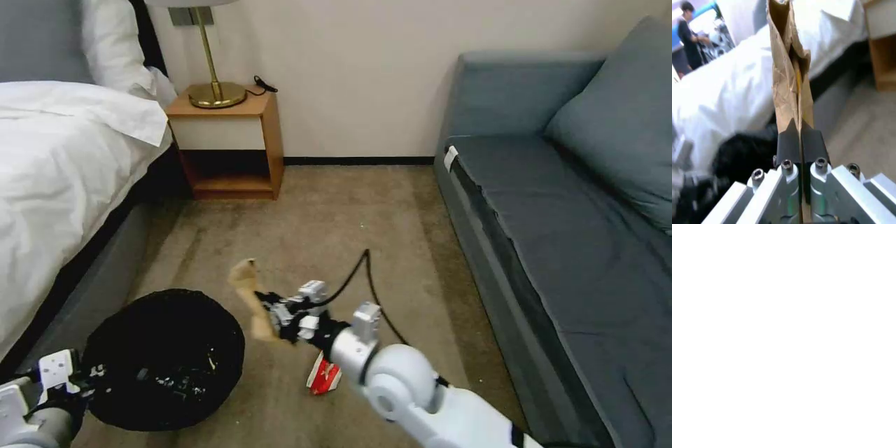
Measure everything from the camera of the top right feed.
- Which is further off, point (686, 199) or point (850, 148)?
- point (850, 148)
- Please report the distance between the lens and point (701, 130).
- ~0.527 m
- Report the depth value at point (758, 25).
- ~1.610 m
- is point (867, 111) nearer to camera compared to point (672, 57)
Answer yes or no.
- yes
